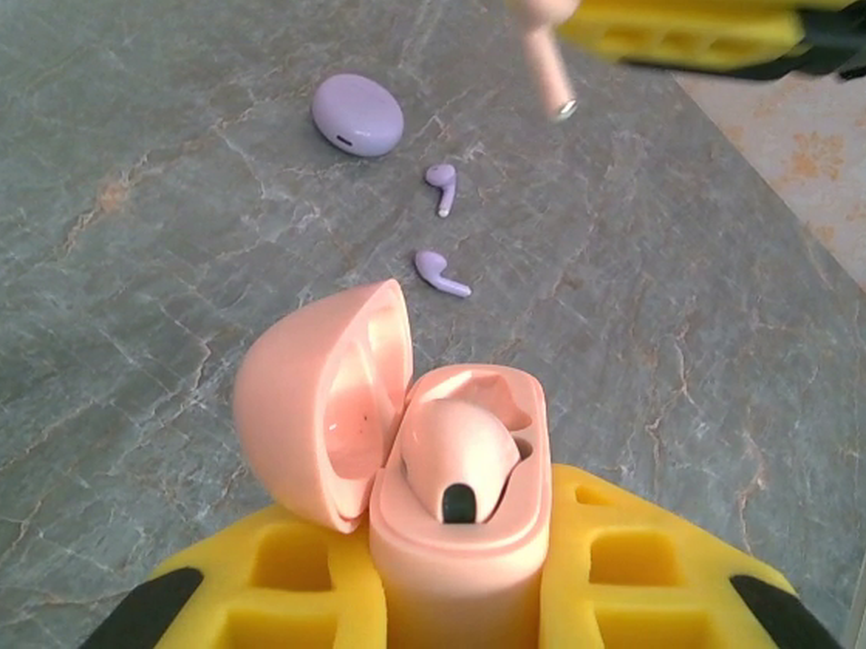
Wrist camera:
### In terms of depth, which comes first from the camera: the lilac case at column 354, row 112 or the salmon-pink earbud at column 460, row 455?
Pretty sure it's the salmon-pink earbud.

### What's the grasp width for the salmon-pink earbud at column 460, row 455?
Around 13 millimeters across.

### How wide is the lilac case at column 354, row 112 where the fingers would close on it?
Approximately 49 millimeters.

